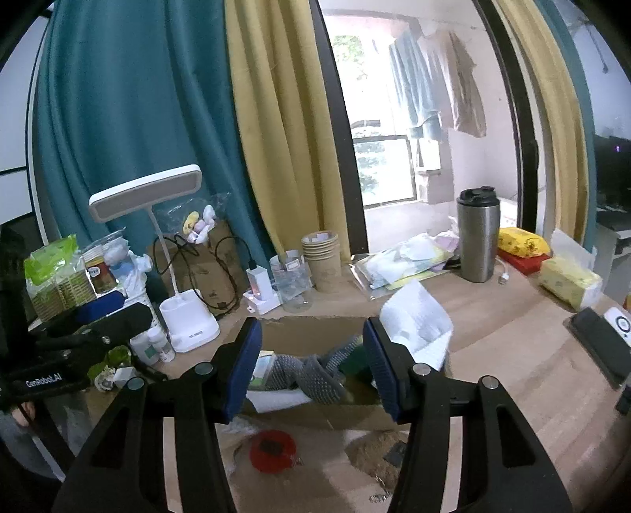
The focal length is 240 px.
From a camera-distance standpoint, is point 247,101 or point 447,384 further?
point 247,101

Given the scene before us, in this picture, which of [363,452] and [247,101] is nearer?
[363,452]

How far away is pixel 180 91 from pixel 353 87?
5.035ft

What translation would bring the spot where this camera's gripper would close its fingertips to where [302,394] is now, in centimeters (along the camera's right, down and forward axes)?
(-0.9, 8.2, 5.9)

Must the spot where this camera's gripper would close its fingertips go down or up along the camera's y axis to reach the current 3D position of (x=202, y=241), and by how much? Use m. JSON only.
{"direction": "up", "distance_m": 0.068}

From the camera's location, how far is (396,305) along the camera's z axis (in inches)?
9.53

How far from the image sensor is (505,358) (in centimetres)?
22.2

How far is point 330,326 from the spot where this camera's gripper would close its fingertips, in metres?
0.178

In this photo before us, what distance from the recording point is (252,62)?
35.4 centimetres

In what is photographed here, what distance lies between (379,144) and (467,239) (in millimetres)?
1937

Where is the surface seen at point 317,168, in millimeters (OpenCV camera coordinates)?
(12, -187, 487)

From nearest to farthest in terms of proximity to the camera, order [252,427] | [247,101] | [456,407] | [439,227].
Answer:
[456,407] < [252,427] < [247,101] < [439,227]

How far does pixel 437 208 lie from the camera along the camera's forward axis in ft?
6.716

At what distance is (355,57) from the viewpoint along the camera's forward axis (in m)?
1.302

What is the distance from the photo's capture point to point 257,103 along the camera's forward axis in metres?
0.418

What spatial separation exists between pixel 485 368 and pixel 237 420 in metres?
0.302

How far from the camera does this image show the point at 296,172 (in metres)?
0.489

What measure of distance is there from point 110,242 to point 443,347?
51.8 centimetres

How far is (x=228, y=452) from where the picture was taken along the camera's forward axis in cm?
17.8

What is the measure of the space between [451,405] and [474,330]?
30.4 cm

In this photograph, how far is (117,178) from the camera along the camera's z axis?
423mm

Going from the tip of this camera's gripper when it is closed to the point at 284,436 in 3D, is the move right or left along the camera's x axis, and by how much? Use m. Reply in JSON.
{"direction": "left", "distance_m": 0.029}

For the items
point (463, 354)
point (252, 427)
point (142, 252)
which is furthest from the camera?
point (142, 252)

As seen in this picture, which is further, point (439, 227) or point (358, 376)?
point (439, 227)

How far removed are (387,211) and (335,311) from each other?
1.839 meters

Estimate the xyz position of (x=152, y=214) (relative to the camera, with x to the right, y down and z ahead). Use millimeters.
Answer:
(-225, -61, 287)

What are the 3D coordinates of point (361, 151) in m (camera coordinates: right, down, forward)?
(0.452, -0.972, 2.047)
